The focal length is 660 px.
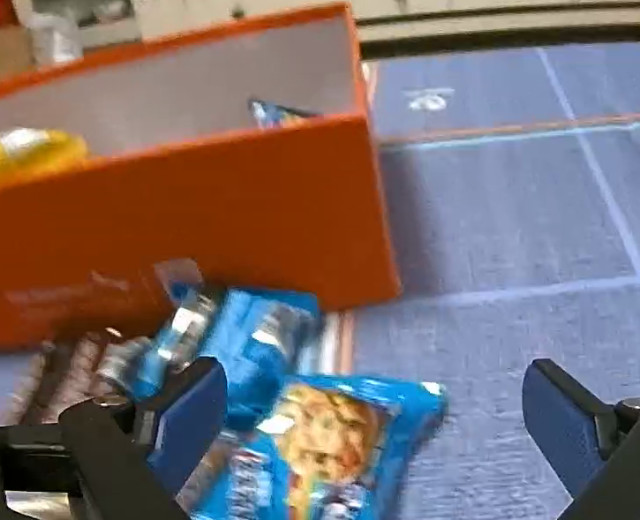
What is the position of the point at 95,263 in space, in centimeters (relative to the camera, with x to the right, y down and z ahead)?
(-10.7, 0.3, 30.3)

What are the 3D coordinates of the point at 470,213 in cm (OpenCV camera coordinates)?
(8.5, -2.6, 36.7)

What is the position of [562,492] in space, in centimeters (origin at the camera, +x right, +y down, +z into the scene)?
(8.8, 8.7, 22.1)

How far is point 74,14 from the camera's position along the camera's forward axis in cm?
176.0

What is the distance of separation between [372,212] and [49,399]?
171 millimetres

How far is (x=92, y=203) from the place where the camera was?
0.926 feet

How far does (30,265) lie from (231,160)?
0.397 ft

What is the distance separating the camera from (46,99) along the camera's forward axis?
42.9cm

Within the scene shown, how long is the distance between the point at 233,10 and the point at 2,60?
62.2 centimetres

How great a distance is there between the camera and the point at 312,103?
1.411 feet

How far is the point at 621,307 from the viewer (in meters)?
0.28

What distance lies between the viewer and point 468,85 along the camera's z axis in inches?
19.59

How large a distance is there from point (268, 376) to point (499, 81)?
0.33 m

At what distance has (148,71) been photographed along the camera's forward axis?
0.42 m

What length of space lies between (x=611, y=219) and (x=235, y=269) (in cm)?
20.2

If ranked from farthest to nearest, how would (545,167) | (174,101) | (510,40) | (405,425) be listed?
(510,40) → (174,101) → (545,167) → (405,425)

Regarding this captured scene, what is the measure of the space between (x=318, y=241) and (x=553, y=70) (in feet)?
1.03

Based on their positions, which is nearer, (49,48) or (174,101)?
(174,101)

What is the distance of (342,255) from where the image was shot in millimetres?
301

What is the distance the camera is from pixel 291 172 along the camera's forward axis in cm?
27.3

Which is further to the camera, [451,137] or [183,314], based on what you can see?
[451,137]

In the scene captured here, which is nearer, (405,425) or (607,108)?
(405,425)

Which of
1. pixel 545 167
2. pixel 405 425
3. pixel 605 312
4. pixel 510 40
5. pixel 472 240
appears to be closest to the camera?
pixel 405 425
